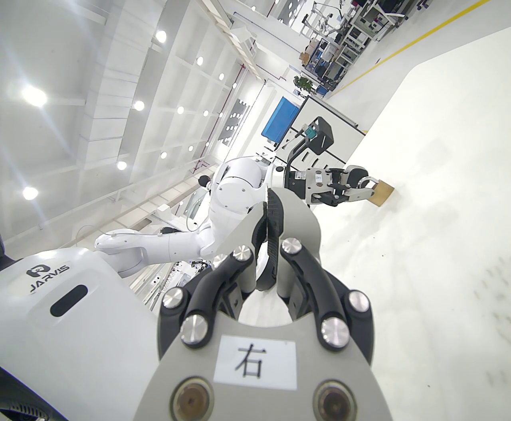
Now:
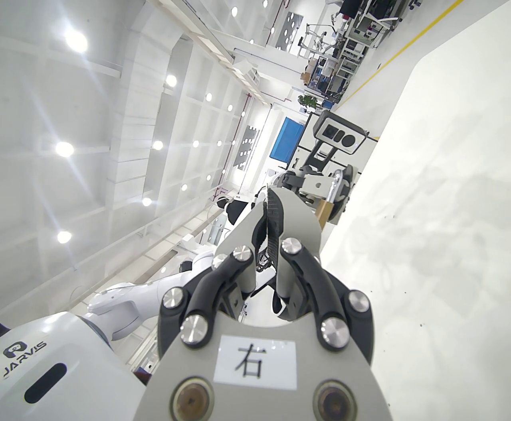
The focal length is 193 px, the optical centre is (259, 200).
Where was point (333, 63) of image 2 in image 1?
[334, 48]
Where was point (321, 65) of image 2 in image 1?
[322, 48]
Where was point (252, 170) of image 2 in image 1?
[237, 146]
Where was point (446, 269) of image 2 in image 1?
[405, 223]
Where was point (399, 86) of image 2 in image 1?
[389, 84]
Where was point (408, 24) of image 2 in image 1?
[412, 23]
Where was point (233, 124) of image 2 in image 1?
[222, 94]
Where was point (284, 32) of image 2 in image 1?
[288, 4]
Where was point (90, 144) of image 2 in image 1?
[66, 94]
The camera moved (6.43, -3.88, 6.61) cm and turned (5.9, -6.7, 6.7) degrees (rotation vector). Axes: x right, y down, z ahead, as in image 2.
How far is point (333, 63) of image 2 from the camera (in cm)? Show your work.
Same point in image 1: (334, 48)
Lens distortion: too large to triangulate
Depth ≈ 498.4 cm
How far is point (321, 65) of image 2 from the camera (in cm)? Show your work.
Same point in image 1: (322, 48)
Lens distortion: too large to triangulate
Depth ≈ 510.1 cm
